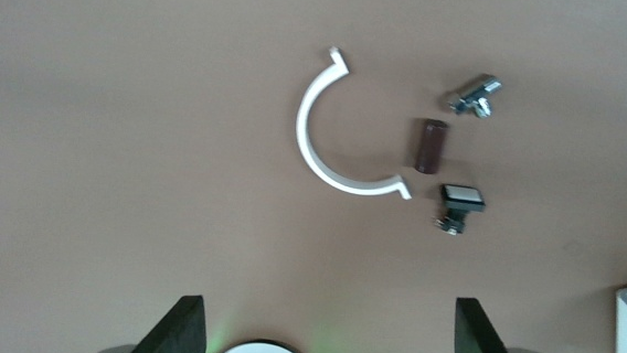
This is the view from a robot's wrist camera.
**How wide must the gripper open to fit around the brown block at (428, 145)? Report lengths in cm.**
3

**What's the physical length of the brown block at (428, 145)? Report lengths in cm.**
6

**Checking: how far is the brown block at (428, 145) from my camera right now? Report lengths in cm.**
50

